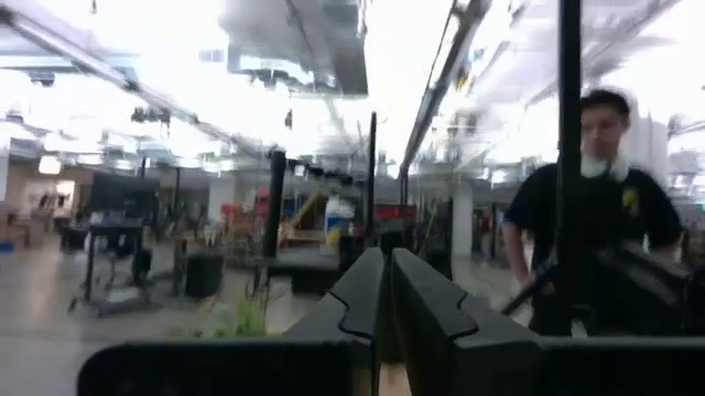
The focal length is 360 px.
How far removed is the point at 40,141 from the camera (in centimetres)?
386.9

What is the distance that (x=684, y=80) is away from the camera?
269.5 centimetres

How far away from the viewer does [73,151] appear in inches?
158.01

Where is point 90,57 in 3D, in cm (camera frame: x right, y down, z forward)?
(-241.6, -130.9, 321.9)

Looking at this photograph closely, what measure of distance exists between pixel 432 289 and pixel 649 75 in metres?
3.613

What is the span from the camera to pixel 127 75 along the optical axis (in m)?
3.437

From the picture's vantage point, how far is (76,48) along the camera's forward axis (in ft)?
10.209

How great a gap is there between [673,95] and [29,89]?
595.4cm

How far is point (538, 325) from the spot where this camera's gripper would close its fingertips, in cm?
77.1

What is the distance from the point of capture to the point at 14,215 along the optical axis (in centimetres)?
379.6

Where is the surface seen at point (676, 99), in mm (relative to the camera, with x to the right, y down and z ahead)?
(2475, -784, 2724)

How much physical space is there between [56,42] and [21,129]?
1.414 meters

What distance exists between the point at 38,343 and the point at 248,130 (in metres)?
2.523

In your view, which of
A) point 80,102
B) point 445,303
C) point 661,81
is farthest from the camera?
point 80,102

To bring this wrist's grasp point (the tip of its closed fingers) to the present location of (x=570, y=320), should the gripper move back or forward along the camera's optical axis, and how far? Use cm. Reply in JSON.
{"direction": "forward", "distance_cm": 59.1}

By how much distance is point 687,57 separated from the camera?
2659 mm

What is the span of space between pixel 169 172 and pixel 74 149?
42.43 inches

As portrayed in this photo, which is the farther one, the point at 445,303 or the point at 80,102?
the point at 80,102

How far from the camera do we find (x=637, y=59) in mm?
2716

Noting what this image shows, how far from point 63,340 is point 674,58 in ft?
15.679

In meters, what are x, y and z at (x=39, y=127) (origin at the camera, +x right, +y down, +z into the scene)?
(-3.432, -0.804, 3.827)

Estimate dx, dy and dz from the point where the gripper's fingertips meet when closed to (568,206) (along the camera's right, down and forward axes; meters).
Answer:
(0.417, -0.009, 0.601)

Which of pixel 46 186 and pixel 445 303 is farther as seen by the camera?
pixel 46 186

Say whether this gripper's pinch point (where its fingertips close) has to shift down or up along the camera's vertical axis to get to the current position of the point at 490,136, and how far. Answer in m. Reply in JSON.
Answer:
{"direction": "up", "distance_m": 0.657}

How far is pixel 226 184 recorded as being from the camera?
13.033 feet

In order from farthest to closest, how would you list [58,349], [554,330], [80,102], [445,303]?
[80,102], [58,349], [554,330], [445,303]

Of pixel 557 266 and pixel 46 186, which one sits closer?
pixel 557 266
